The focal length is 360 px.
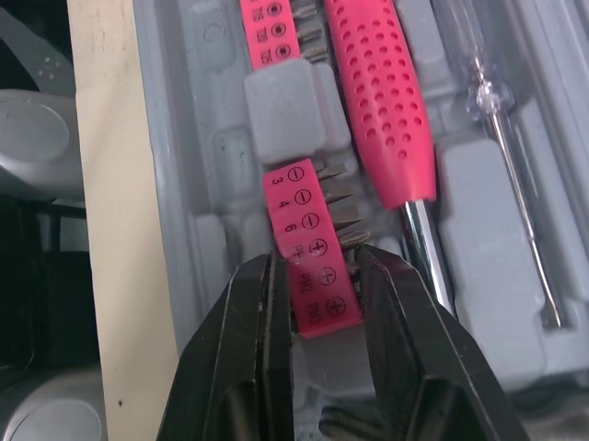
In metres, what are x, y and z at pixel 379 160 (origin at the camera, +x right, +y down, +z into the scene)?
(0.024, -0.017, 0.102)

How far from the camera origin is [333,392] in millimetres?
100

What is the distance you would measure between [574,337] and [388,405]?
0.058 m

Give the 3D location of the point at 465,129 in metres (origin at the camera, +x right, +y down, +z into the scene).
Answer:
(0.049, -0.026, 0.105)

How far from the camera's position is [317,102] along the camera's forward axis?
0.108 meters

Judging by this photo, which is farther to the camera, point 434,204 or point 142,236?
point 142,236

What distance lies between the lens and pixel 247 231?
11.5cm

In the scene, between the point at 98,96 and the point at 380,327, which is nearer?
the point at 380,327

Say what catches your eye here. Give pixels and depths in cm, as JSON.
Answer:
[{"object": "pink bit strip", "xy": [296, 197], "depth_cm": 10.4}]

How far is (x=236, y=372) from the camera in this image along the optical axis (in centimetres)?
5.7

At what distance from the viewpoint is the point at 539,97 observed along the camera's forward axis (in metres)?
0.098

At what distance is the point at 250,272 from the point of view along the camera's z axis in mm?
83

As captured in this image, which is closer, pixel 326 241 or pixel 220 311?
pixel 220 311

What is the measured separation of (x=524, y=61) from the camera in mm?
100

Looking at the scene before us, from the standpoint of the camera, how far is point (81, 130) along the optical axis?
14.3 cm

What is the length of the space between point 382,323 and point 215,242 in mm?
56

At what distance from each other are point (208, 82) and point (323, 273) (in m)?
0.081

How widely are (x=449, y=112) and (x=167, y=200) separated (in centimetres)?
8.8
